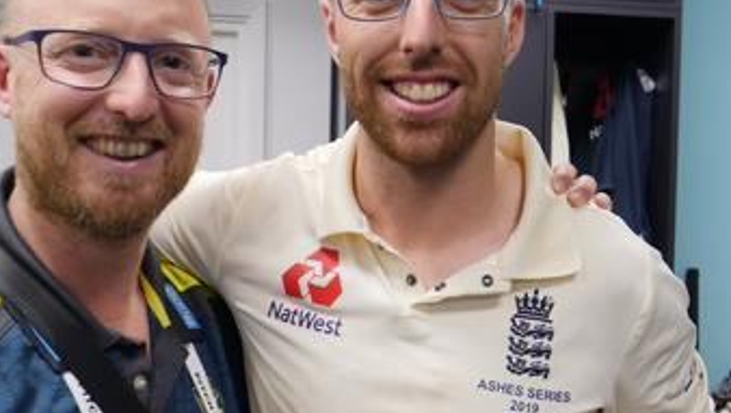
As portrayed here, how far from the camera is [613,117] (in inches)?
116

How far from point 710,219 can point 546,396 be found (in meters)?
2.73

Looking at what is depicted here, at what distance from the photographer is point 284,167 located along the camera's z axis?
1291 millimetres

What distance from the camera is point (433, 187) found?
1.19 m

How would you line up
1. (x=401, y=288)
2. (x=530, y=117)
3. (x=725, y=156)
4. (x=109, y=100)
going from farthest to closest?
(x=725, y=156)
(x=530, y=117)
(x=401, y=288)
(x=109, y=100)

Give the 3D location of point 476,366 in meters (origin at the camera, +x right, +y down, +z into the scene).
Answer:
(0.14, 0.19, 1.11)

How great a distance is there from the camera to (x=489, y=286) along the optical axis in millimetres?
1138

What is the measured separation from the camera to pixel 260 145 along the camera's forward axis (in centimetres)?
313

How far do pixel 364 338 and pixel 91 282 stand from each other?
331 millimetres

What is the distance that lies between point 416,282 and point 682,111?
2.71 metres

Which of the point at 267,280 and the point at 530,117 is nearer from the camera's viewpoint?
the point at 267,280

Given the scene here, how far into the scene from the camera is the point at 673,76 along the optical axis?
9.11 feet

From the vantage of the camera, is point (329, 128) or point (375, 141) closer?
point (375, 141)

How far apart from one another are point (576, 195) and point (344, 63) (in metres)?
0.39

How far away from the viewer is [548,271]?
3.80ft

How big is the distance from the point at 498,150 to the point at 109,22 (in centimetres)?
61

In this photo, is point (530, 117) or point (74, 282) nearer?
point (74, 282)

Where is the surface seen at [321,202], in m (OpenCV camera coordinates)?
(-0.06, -0.01, 1.23)

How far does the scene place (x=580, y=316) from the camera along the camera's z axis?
1157 mm

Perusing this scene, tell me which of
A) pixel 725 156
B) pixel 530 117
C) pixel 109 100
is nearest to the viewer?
pixel 109 100

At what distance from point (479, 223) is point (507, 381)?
0.21 meters

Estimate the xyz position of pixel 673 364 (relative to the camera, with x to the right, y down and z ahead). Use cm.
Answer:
(42, 22, 124)

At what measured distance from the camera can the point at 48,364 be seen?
0.95 m
